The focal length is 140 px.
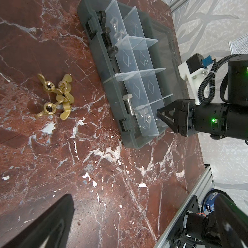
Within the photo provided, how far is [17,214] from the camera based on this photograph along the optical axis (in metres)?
0.211

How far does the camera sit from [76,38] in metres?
0.295

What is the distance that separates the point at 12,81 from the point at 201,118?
0.996 feet

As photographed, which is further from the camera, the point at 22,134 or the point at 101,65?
the point at 101,65

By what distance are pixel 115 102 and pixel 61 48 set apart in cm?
13.1

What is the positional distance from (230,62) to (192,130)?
12.6 cm

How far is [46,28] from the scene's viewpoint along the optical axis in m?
0.264

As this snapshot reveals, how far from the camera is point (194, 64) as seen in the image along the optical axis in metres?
0.252

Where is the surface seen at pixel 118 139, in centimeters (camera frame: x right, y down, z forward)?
(-1.0, 3.3, 32.7)

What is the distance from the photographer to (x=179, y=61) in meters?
0.571

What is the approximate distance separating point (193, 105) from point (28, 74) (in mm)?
278

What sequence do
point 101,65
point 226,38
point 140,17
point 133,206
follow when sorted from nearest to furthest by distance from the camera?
1. point 101,65
2. point 133,206
3. point 140,17
4. point 226,38

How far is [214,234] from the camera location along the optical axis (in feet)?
1.131

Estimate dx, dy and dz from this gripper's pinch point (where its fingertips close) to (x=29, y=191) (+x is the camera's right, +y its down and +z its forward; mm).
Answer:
(-145, 40, 128)

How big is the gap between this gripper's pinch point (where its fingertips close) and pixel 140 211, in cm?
29.0

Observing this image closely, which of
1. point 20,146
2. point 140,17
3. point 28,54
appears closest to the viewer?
point 20,146

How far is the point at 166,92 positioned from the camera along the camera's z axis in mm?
413

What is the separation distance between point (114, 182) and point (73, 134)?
126 millimetres

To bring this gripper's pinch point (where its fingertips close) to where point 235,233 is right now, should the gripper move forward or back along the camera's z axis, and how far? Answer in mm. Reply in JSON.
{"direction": "back", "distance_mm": 27}

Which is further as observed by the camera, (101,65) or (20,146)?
(101,65)

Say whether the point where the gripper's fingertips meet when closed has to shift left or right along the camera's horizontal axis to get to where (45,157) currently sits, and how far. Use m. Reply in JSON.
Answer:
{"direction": "left", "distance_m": 0.132}

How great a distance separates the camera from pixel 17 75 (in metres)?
0.230

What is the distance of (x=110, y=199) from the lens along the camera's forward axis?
0.969 feet

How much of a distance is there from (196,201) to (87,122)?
0.485m

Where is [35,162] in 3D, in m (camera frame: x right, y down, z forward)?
(-0.127, 0.054, 0.229)

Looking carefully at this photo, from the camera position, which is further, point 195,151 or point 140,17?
point 195,151

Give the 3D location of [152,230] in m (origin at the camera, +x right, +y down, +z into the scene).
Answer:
(0.075, 0.257, 0.353)
